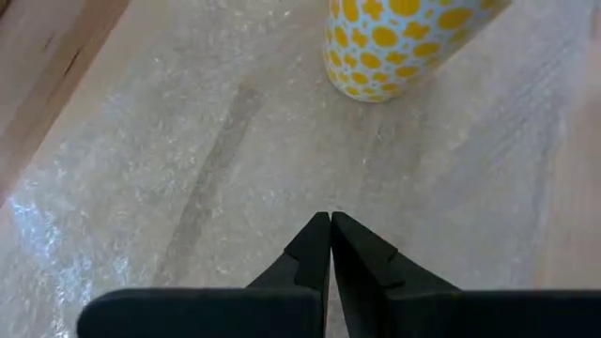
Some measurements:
What's the camera depth reading for the surface at (577, 153) in m? Return JSON.
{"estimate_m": 0.229}

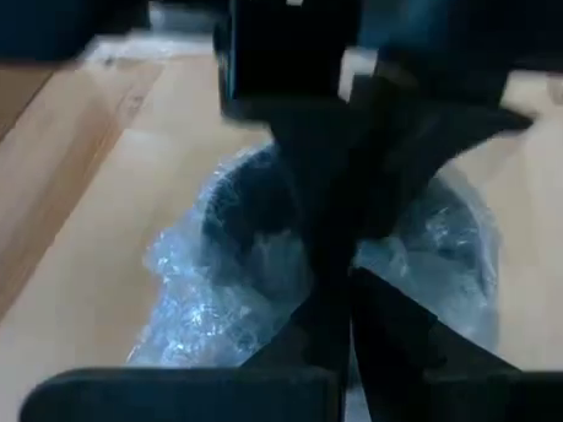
What's the camera depth reading for the surface at (1, 196) in m? Return JSON.
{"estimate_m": 0.248}

